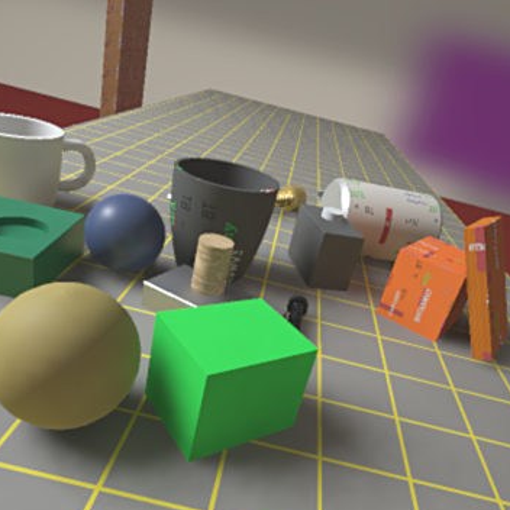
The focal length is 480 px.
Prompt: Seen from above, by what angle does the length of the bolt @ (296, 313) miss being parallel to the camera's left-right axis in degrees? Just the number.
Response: 79

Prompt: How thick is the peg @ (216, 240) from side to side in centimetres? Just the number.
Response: 2

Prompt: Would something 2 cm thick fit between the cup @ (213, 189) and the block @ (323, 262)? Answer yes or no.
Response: yes

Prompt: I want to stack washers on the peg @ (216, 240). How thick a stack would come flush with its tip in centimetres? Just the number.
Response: 4

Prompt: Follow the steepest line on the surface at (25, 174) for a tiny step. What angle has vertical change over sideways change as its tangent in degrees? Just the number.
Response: 86

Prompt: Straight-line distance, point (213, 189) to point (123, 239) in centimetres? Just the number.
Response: 7

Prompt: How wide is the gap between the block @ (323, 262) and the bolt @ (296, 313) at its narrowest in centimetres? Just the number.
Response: 5

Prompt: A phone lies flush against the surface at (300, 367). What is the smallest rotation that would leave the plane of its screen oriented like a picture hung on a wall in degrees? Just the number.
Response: 0

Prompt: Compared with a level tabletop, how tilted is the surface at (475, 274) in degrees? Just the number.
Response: 90

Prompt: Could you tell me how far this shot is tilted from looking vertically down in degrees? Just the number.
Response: 68

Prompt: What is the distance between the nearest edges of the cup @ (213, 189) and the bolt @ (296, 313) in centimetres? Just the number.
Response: 5

